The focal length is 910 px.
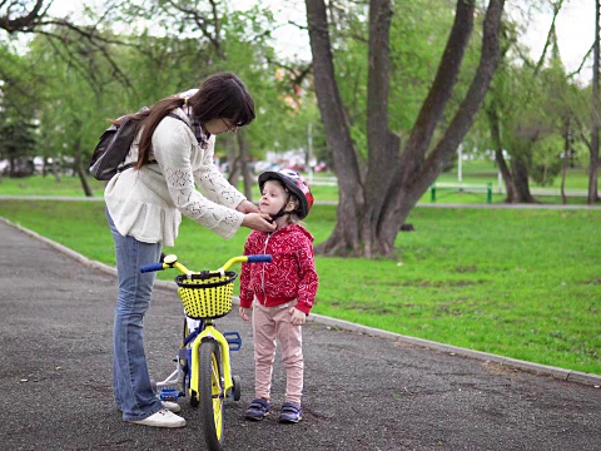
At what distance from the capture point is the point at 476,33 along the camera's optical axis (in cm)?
2214

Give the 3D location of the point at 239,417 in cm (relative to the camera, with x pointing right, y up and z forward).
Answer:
(-37, -117, 554)

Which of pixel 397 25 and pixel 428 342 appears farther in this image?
pixel 397 25

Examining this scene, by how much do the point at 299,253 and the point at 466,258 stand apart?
1352 centimetres

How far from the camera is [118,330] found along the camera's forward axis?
17.0ft

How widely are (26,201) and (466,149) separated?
20.8 metres

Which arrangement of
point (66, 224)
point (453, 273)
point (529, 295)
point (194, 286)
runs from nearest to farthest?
point (194, 286)
point (529, 295)
point (453, 273)
point (66, 224)

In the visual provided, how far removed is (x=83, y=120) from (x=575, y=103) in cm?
2166

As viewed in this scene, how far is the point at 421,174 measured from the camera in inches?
733

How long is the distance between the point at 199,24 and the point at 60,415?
23.8 m

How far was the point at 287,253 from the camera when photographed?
209 inches

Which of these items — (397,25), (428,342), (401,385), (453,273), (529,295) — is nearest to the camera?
(401,385)

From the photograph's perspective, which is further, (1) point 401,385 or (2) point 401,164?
(2) point 401,164

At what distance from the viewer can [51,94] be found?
1273 inches

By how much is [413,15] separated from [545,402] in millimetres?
13436

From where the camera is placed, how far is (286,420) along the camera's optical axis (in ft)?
17.8

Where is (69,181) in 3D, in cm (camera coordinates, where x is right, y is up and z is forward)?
(-1788, 344, 7016)

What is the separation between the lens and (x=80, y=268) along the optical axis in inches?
580

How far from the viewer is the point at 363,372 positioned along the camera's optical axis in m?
7.15

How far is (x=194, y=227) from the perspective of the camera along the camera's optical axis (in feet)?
95.3

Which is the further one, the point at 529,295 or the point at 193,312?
the point at 529,295

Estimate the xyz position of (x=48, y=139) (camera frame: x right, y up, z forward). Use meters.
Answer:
(-14.39, 4.90, 51.66)

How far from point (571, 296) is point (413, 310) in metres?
2.54
